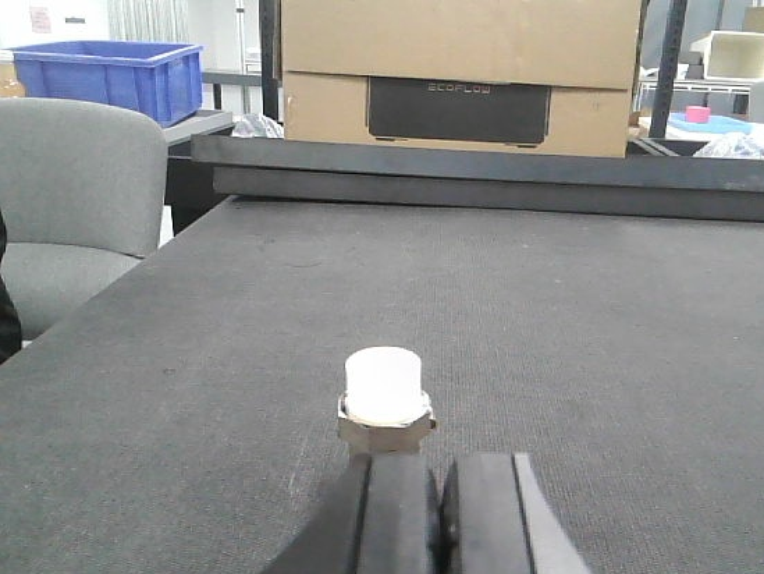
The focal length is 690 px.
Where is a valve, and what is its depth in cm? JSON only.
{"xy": [386, 401], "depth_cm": 28.6}
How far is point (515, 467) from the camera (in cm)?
9.9
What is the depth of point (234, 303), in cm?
60.1
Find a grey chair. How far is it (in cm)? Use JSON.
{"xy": [75, 195], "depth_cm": 115.3}
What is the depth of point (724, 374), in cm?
51.2
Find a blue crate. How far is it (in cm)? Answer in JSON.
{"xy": [112, 77], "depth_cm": 145.7}
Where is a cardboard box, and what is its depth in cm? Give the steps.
Position in the image: (458, 71)
Endpoints: (283, 78), (632, 78)
Apparent size = 632 - 283 = 349 px
Real size ≈ 46.2 cm
Depth = focal length * real size / apparent size = 690 * 46.2 / 349 = 91.3 cm
